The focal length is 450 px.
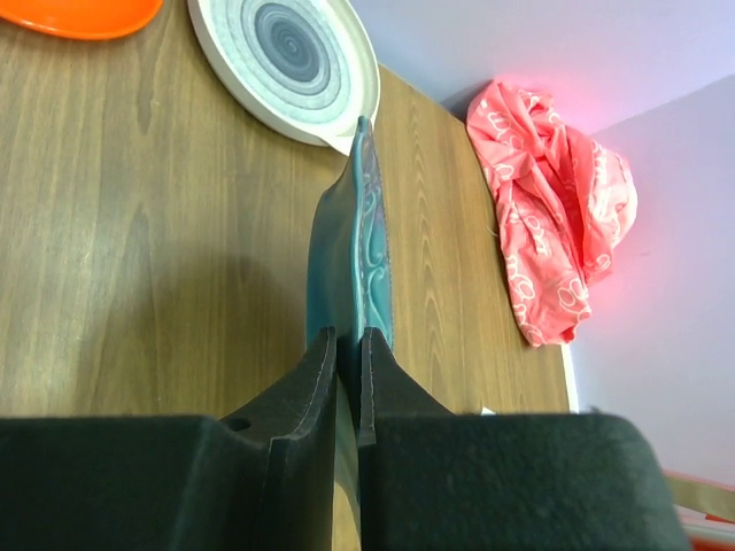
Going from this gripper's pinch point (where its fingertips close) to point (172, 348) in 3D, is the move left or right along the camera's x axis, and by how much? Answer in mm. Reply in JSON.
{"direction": "left", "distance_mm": 113}

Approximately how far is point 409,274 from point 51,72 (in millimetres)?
315

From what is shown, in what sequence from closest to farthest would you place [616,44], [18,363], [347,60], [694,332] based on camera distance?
[18,363]
[347,60]
[616,44]
[694,332]

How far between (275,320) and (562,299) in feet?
1.234

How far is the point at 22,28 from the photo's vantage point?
25.0 cm

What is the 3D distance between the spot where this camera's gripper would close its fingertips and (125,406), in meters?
0.168

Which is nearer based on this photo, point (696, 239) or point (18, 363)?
point (18, 363)

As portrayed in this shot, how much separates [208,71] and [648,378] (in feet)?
2.116

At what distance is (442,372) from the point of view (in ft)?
1.482

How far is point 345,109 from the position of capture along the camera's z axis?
0.412m

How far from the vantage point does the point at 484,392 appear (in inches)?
19.54

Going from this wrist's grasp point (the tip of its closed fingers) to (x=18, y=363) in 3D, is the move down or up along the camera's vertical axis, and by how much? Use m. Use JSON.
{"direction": "down", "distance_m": 0.022}

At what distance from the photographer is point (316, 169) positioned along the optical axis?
0.389 m

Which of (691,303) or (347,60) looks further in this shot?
(691,303)

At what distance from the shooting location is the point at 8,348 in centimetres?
21.5

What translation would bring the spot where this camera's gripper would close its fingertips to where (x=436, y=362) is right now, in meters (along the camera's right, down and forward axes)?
(0.072, 0.064, 0.300)

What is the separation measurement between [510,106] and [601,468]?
61.9 centimetres

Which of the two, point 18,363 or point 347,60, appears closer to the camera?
point 18,363

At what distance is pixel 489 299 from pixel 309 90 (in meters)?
0.317

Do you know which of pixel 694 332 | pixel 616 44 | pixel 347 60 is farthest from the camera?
pixel 694 332

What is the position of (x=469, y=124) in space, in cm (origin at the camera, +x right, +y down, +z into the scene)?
(13.1, -20.4, 59.8)

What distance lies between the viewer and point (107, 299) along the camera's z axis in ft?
0.821

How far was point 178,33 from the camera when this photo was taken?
1.049 ft

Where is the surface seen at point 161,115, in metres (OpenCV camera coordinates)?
(-0.139, -0.108, 0.298)

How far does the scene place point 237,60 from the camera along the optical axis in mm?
339

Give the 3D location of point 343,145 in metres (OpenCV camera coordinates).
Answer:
(-0.022, -0.112, 0.380)

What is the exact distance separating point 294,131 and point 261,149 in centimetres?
3.0
